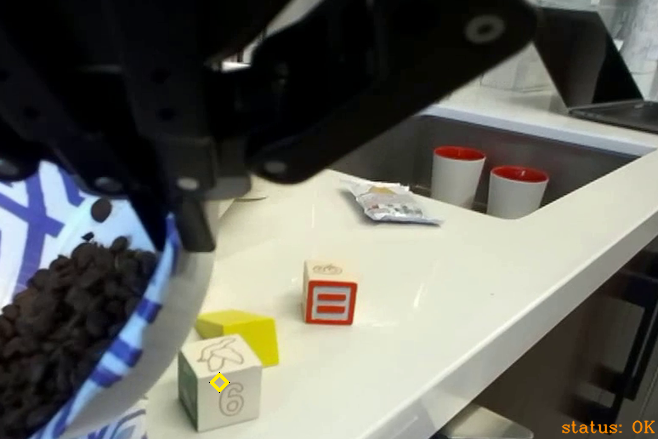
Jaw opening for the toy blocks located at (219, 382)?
Approx. 3.9 centimetres
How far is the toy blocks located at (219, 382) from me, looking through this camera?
Approx. 27.2 centimetres
